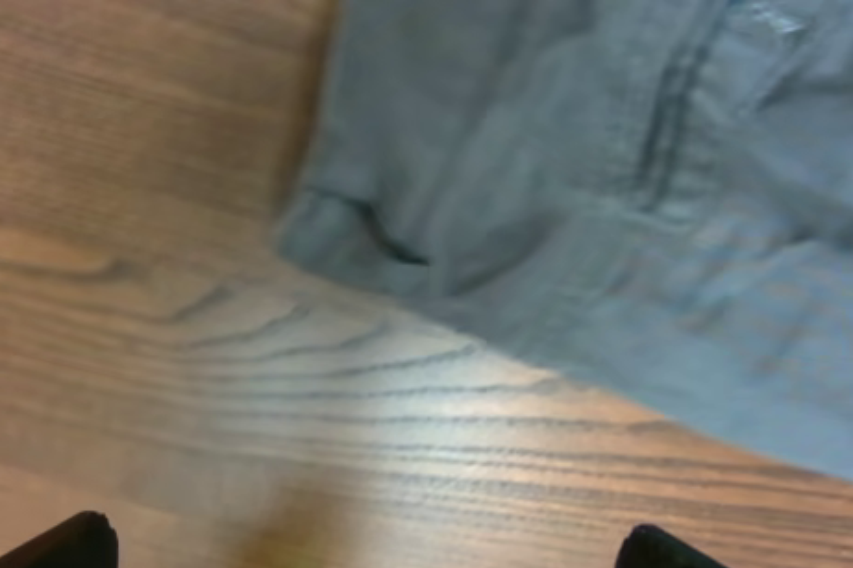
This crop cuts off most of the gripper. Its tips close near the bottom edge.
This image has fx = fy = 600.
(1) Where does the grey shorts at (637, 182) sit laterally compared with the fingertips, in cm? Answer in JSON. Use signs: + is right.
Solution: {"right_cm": 8.5}
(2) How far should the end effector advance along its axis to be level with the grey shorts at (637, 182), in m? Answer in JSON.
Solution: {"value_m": 0.122}
